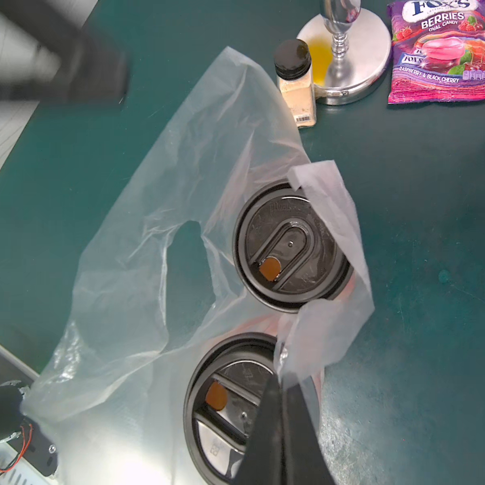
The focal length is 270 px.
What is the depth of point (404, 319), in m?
0.33
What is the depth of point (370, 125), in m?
0.39
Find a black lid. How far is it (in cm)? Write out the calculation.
Position in the image: (292, 53)
Edge pixels: (274, 62), (310, 56)
Size in pixels = √((310 − 274)² + (62 − 56)²) = 36 px
True size ≈ 4.2 cm
Distance = focal length × true size ÷ size in pixels = 270 × 4.2 ÷ 36 = 31.5 cm
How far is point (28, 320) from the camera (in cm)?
42.2
